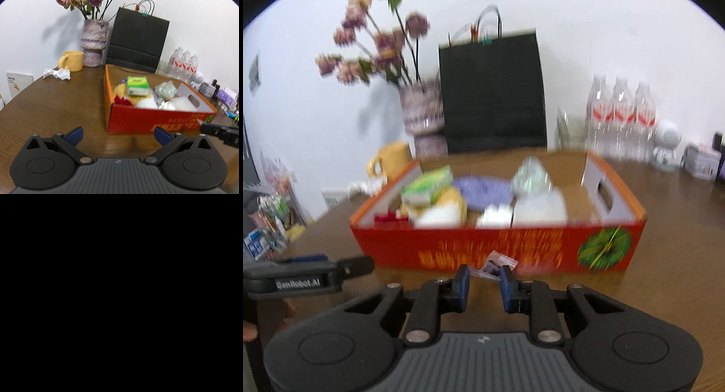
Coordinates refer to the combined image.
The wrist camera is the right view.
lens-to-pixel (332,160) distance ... 0.931 m.
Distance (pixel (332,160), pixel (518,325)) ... 1.171 m.
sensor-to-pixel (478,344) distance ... 0.053 m.
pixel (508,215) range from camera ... 0.283 m.
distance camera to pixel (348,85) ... 0.679 m.
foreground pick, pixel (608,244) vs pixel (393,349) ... Pixel (393,349).
